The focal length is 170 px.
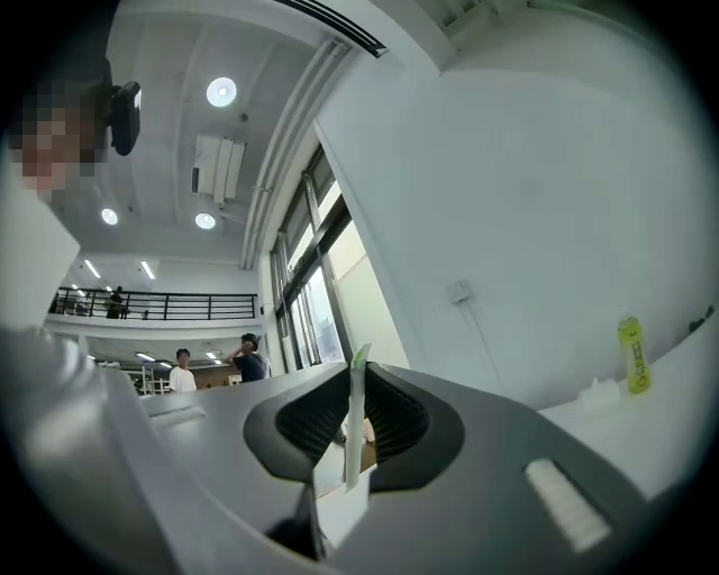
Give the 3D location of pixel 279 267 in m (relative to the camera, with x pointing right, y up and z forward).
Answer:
(-1.953, 0.382, 3.893)

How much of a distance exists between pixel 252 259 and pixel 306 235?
10.637 feet

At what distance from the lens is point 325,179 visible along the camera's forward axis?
2.44 m

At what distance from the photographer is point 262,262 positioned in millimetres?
4322

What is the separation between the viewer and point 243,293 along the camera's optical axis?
4647mm

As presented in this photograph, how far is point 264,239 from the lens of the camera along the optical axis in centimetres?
408.7

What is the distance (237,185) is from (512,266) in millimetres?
5113

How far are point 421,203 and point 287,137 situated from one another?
3149 mm

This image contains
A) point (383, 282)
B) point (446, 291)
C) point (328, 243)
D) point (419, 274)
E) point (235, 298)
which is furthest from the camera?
point (235, 298)

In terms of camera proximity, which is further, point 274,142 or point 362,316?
point 274,142

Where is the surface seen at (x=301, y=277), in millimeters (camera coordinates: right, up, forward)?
(-921, 89, 2619)

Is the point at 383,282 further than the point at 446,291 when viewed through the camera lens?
Yes

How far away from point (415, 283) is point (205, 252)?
20.942 feet

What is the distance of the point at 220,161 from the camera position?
2.49 meters

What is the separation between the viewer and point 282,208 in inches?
138.49

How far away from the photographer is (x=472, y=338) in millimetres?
595

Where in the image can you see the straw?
(355, 427)

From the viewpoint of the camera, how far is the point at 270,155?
8.356 feet
